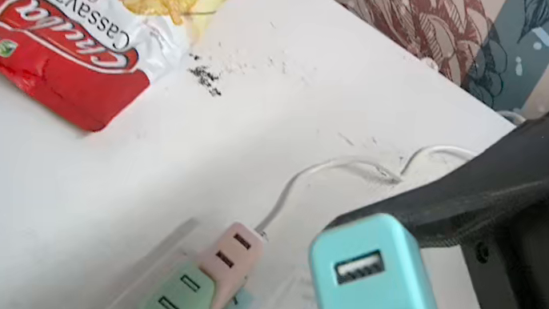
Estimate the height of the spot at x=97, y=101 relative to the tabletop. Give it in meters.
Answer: around 0.02 m
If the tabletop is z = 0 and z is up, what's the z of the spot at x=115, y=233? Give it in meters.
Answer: around 0.00 m
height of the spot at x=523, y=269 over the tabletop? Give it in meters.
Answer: around 0.22 m
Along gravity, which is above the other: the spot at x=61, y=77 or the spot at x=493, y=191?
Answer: the spot at x=493, y=191
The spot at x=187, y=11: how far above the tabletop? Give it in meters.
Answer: around 0.05 m
